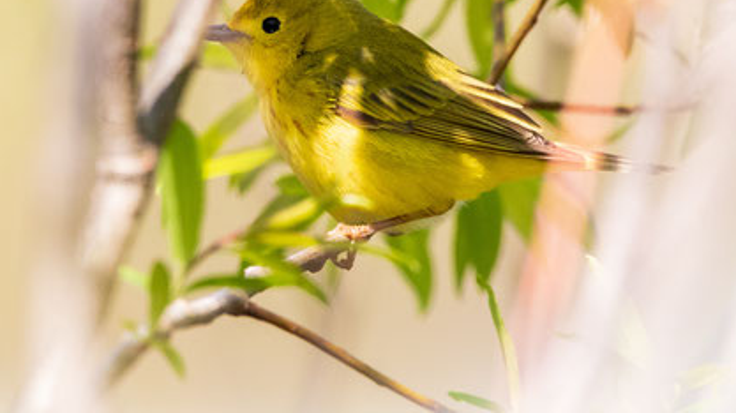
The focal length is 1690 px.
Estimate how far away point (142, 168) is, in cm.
29.1
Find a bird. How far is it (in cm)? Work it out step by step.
Location: (382, 110)
Endpoints: (209, 29), (632, 166)
Span in the image = sqrt((632 - 209)**2 + (166 - 29)**2) = 445 px
Actual span ~ 11.3 cm
Distance = focal length * actual span / span in the image = 1690 * 11.3 / 445 = 42.9 cm
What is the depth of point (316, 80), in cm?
44.0
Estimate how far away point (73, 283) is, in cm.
27.8
